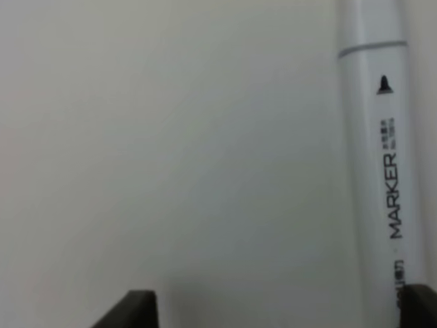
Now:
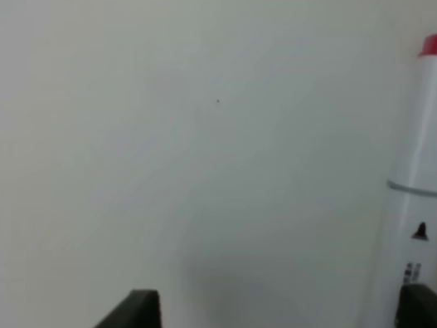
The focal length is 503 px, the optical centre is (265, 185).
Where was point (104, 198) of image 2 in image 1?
[71, 23]
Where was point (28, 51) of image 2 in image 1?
out of view
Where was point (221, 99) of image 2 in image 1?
out of view
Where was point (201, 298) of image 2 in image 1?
[164, 150]
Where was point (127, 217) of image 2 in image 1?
[94, 48]
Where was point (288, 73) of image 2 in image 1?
out of view
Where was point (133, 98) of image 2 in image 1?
out of view
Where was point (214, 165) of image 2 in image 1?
[198, 3]
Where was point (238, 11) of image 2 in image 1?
out of view
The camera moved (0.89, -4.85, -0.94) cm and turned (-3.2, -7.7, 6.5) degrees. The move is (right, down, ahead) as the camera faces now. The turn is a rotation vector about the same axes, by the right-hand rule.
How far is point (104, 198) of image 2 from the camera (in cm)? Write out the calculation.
Same point in image 1: (71, 23)
Lens distortion: small
Corrected for the turn = (71, 23) rotated by (3.2, 7.7, -6.5) degrees = (124, 18)
Shift in y = 18 - 198 = -180 px
Pixels from centre = 18 - 185 = -167 px
Depth = (focal length · move down - pixels from centre · move ahead) / shift = (503 · (-4.85) - (-167) · (-0.94)) / (-180) = (-2439.55 - 156.98) / (-180) = -2596.53 / (-180) = 14.4 cm
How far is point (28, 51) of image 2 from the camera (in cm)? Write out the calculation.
Same point in image 1: out of view, so can't triangulate
Depth ≈ 14.0 cm
